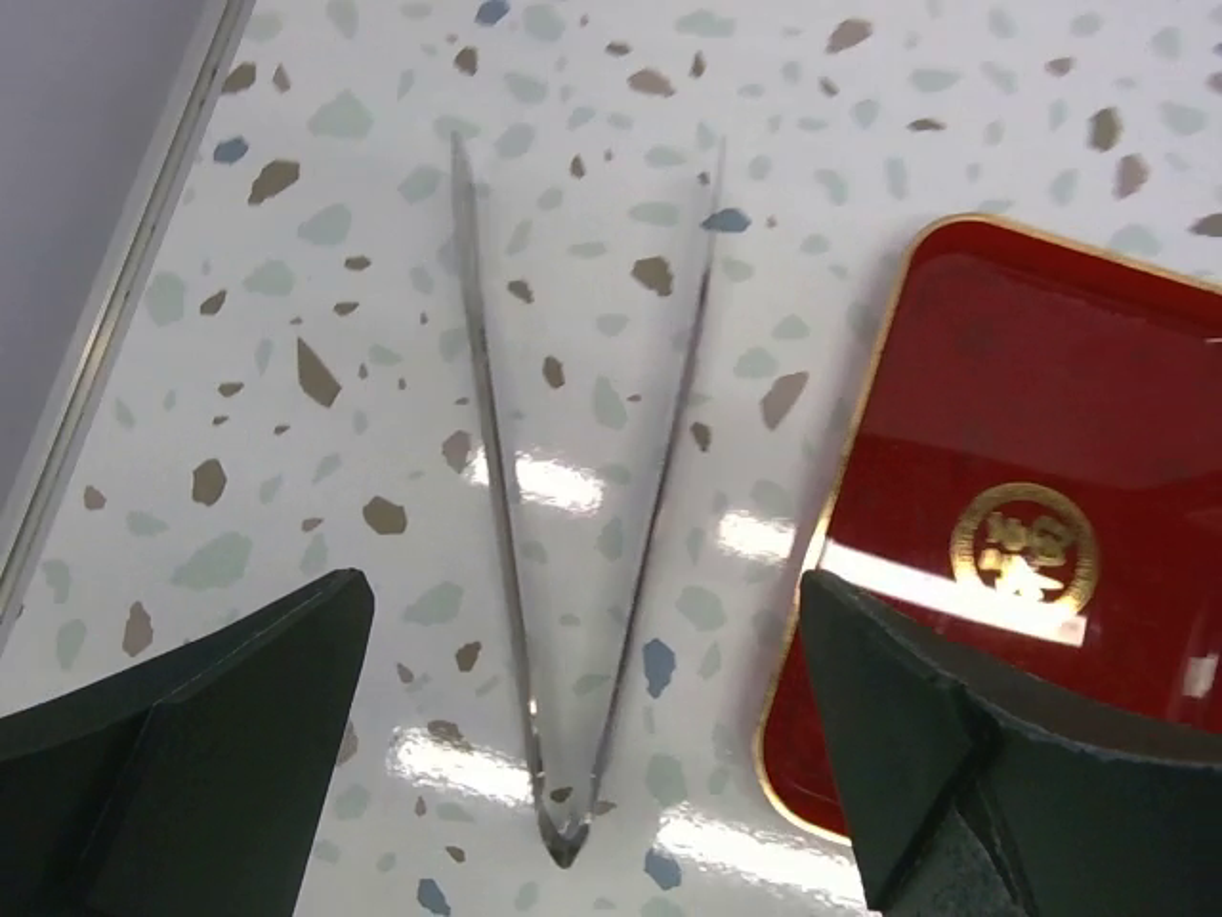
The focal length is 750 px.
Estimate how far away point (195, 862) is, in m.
0.087
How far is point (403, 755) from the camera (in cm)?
28.4
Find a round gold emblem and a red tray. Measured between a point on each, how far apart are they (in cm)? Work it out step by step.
Round gold emblem: pixel (1024, 539), depth ~ 28.7 cm
Red tray: pixel (1028, 491), depth ~ 28.9 cm
Offset across the image ~ 1.9 cm
Depth offset = 28.9 - 28.7 = 0.2 cm
Distance = sqrt(offset across the image**2 + depth offset**2) = sqrt(1.9**2 + 0.2**2) = 1.9 cm
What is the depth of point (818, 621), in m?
0.137
